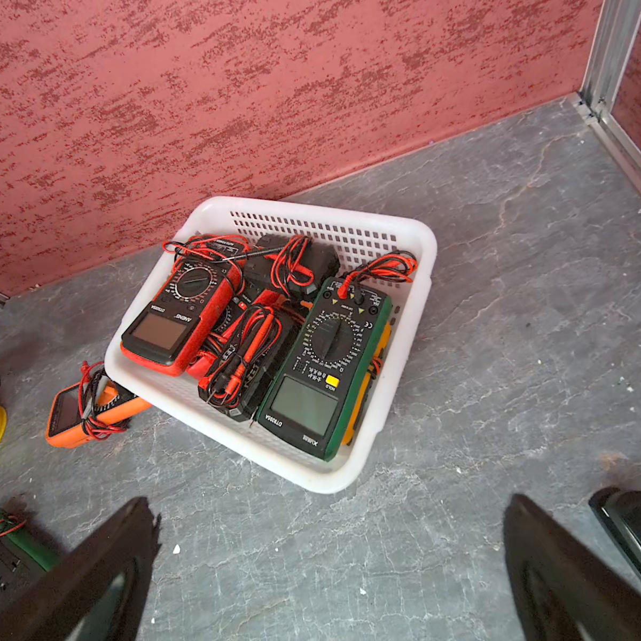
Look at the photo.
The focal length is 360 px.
**Left or right of the gripper: the red multimeter at column 163, row 337?**
Looks like left.

**How far does the hand have to reach forward to get level with the white basket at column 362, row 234? In meters, please. Round it.**
0.35m along the approach axis.

**What left-right shift would put the TCP in line with the white basket? In meters, please. Round it.**
It comes to 0.04m to the right.

